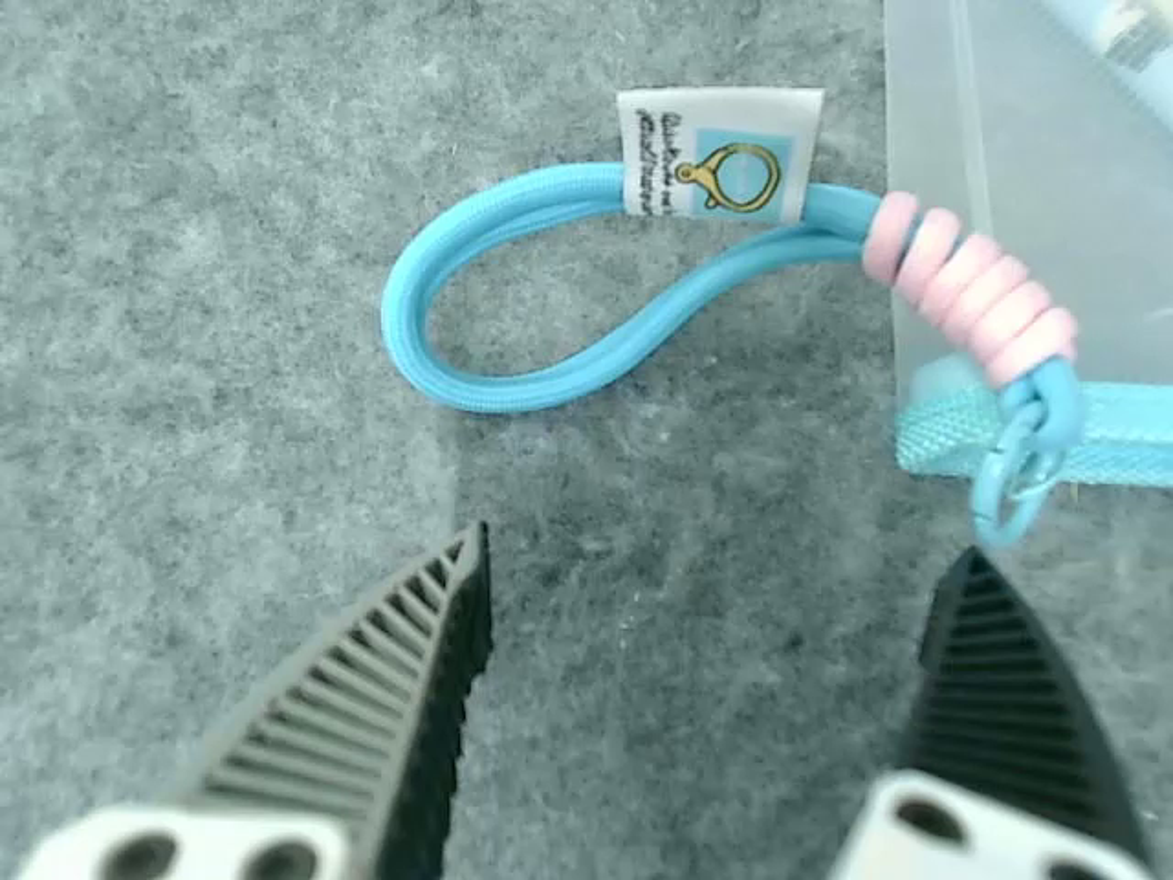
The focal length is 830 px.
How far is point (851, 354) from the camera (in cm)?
14.0
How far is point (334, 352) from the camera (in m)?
0.140
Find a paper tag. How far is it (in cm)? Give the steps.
Pixel: (726, 154)
Edge pixels: (624, 156), (811, 156)
Apparent size = 811 - 624 = 187 px
True size ≈ 2.5 cm
Depth = focal length * true size / apparent size = 830 * 2.5 / 187 = 11.1 cm
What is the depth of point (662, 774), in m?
0.131
